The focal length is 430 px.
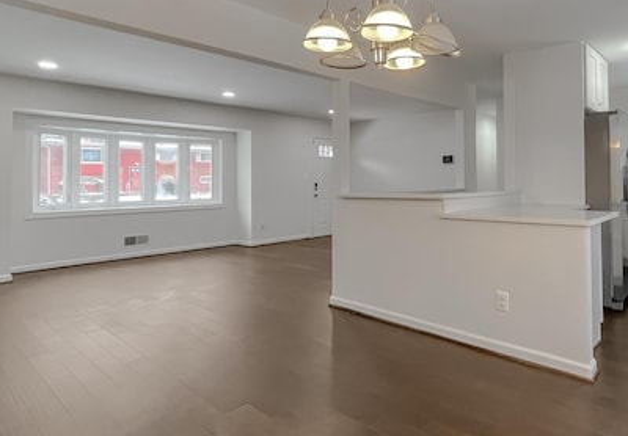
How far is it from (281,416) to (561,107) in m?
3.57

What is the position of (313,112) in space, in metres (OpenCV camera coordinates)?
(0.02, -2.01, 7.97)

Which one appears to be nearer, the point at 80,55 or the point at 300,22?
the point at 300,22

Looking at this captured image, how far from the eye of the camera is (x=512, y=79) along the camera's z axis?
162 inches

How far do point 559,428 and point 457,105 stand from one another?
13.7ft

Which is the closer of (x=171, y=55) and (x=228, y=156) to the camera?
(x=171, y=55)

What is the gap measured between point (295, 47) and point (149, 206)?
15.4 feet

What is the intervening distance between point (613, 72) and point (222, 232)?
21.6 feet

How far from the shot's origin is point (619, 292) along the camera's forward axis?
3636 mm

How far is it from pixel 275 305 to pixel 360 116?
472 centimetres

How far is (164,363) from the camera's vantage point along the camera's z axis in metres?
3.13

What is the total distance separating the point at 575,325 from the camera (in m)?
2.54

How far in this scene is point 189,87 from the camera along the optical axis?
602 cm

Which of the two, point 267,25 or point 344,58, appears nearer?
point 344,58

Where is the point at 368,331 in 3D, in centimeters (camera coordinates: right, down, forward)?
(46, 89, 354)

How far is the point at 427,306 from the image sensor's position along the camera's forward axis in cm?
342

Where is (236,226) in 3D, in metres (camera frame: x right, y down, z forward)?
(-1.36, 0.11, 8.26)

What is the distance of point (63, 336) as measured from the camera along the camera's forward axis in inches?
147

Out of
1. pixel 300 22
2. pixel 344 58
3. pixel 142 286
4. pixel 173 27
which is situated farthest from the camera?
pixel 142 286

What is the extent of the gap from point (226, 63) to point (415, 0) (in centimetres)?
245

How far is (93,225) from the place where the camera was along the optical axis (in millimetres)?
6803

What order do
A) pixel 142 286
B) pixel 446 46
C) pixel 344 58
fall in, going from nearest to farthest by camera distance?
pixel 446 46
pixel 344 58
pixel 142 286

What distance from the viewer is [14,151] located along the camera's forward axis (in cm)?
615
